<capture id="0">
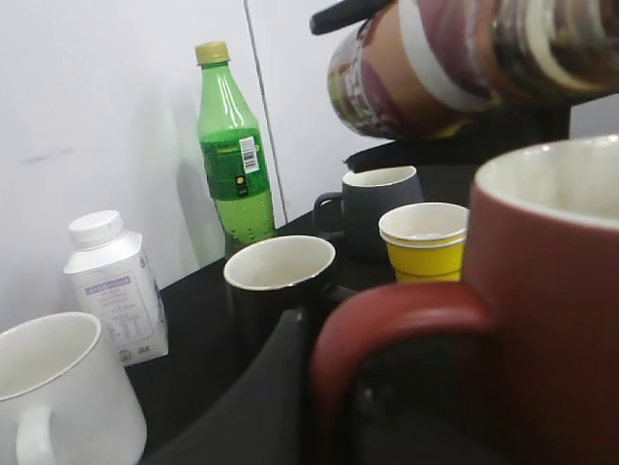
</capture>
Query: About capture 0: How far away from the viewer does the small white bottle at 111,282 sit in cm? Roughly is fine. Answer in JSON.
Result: {"answer_cm": 36}
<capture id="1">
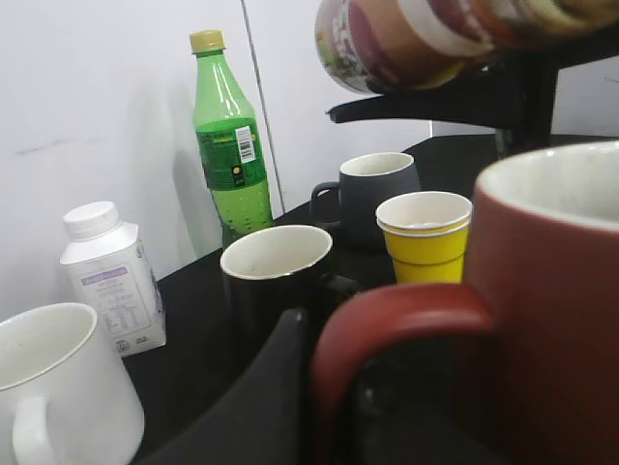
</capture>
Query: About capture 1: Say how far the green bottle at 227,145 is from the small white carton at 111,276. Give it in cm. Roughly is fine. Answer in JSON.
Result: {"answer_cm": 16}
